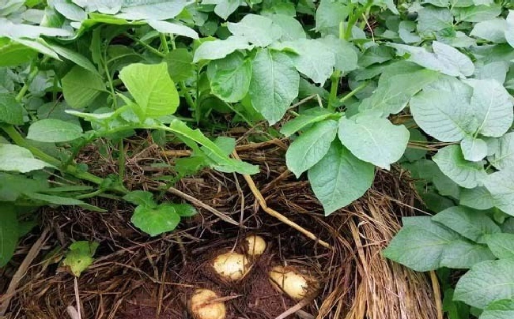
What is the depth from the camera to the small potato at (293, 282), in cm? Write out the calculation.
Edge pixels: (270, 269), (315, 290)
Real size parallel to the image plane ≈ 10.1 cm
Apparent size = √((315 − 270)² + (290 − 269)²) = 50 px
Focal length ≈ 480 px
Distance = focal length × real size / apparent size = 480 × 10.1 / 50 = 97.0 cm
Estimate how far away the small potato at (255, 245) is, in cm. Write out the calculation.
Edge pixels: (245, 245), (266, 245)
Real size parallel to the image plane ≈ 4.4 cm
Apparent size = 266 − 245 = 21 px
Distance = focal length × real size / apparent size = 480 × 4.4 / 21 = 100.6 cm
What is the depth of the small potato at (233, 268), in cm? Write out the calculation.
Edge pixels: (211, 264), (250, 264)
Real size parallel to the image plane ≈ 8.1 cm
Apparent size = 250 − 211 = 39 px
Distance = focal length × real size / apparent size = 480 × 8.1 / 39 = 99.7 cm
